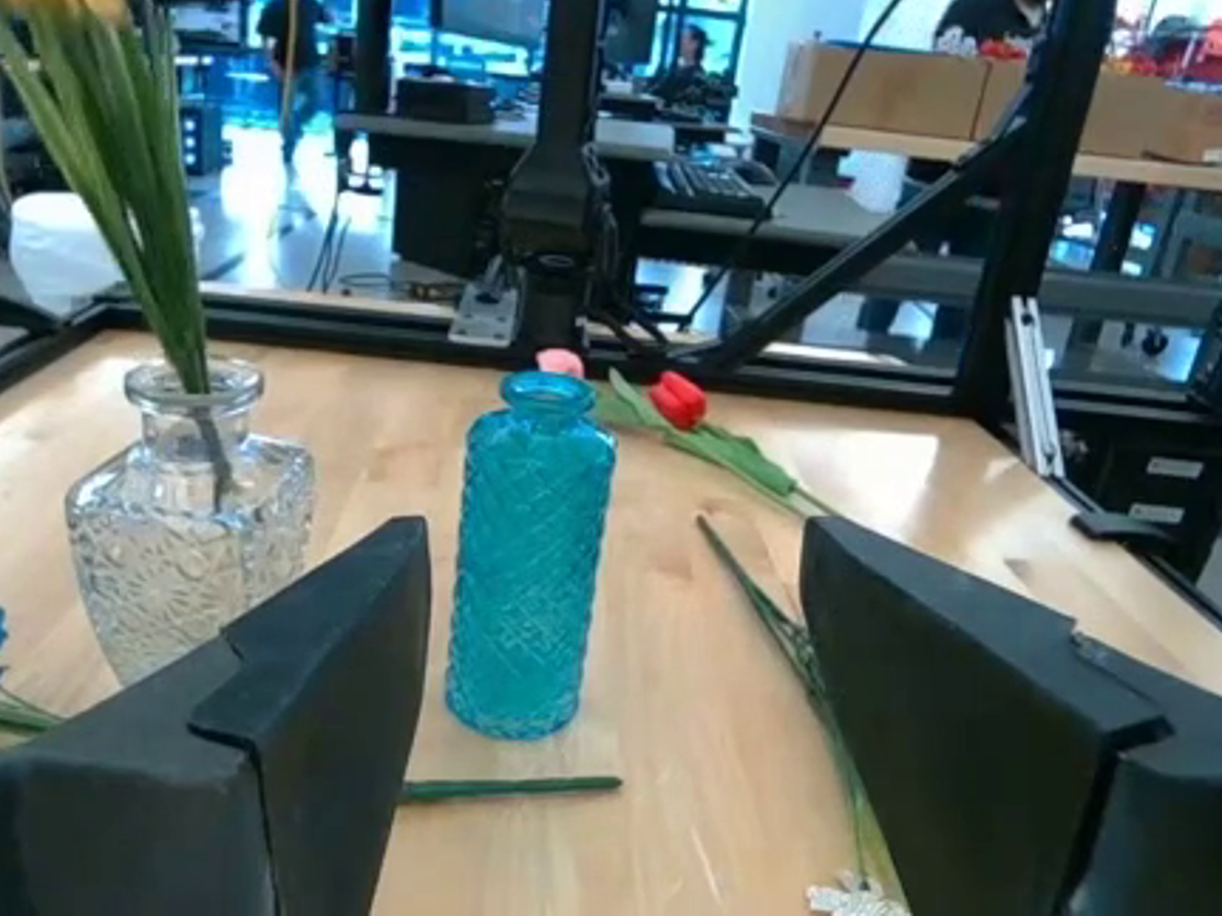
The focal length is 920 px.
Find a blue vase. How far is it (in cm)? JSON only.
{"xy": [537, 449], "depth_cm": 31.0}
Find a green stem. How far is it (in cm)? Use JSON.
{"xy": [542, 786], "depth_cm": 32.4}
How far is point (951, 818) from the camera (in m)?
0.076
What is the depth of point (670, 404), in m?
0.678
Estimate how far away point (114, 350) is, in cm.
71.3
